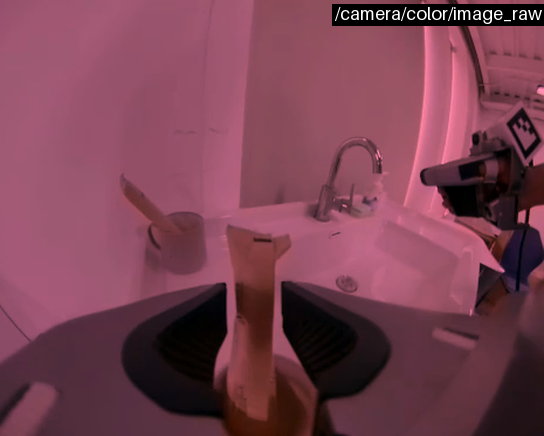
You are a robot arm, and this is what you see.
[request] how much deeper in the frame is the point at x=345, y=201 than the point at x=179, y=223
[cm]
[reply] 22.2 centimetres
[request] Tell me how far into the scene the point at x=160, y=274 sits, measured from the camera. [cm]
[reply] 27.2 centimetres
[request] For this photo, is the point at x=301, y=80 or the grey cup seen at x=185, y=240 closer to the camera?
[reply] the grey cup seen at x=185, y=240
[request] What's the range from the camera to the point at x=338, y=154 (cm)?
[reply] 45.2 centimetres
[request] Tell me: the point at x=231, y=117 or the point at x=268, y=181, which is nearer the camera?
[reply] the point at x=231, y=117
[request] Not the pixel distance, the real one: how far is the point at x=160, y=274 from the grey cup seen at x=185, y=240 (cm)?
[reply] 8.1 centimetres
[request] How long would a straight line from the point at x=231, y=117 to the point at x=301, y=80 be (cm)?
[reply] 37.8 centimetres
